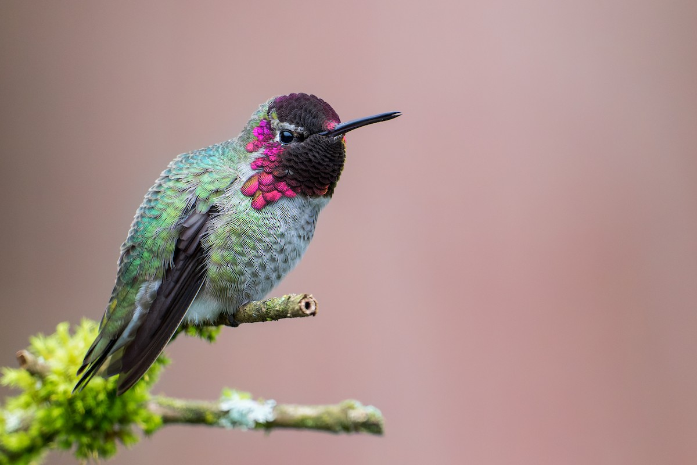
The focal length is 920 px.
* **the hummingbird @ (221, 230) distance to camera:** 20.1 cm
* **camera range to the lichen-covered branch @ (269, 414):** 18.3 cm
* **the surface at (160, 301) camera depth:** 19.2 cm
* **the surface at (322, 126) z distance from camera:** 19.9 cm
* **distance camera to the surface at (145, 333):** 18.6 cm
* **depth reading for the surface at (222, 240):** 20.0 cm
